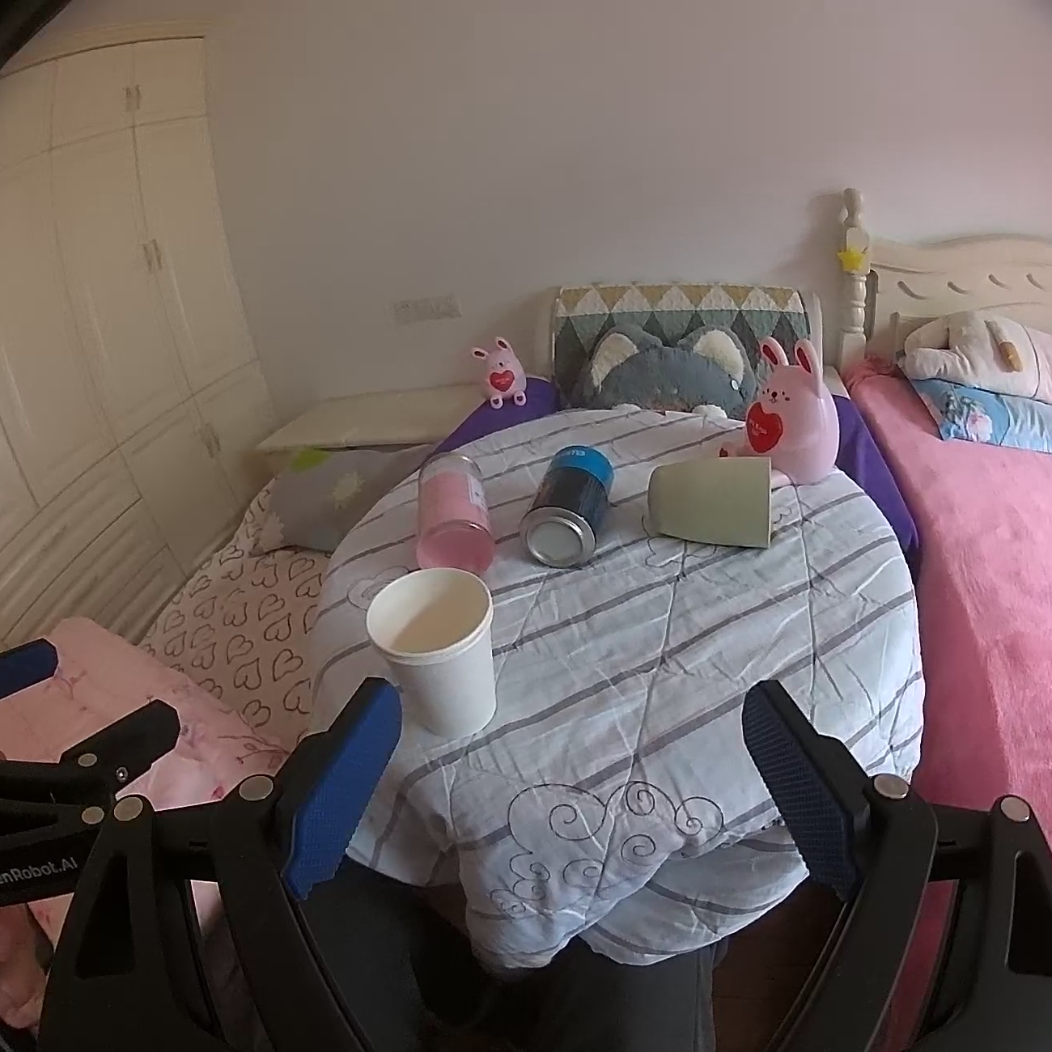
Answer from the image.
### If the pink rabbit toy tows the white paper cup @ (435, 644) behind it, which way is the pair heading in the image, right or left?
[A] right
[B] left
[A]

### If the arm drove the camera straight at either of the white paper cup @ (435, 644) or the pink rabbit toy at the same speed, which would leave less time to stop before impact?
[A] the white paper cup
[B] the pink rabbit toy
[A]

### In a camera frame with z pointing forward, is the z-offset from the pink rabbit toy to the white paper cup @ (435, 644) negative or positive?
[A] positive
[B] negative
[B]

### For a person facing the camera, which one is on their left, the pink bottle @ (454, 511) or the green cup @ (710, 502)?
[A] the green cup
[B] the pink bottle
[A]

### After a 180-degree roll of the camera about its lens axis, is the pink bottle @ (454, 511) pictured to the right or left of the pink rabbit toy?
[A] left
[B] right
[B]

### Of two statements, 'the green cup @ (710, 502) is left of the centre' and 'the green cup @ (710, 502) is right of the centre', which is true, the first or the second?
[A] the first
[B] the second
[B]

